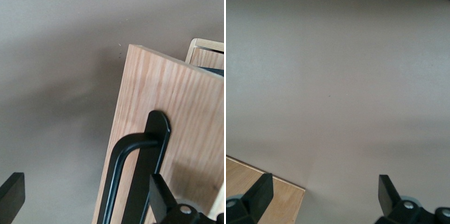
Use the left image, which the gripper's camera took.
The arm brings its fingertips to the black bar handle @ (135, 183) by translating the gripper 4.3 cm to the right, 2.9 cm down and 2.2 cm forward.
